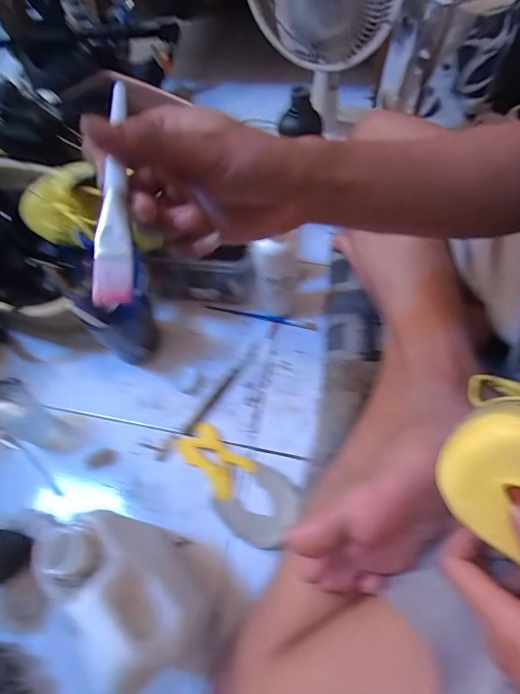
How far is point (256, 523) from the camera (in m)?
0.428
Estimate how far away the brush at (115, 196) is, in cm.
19.7
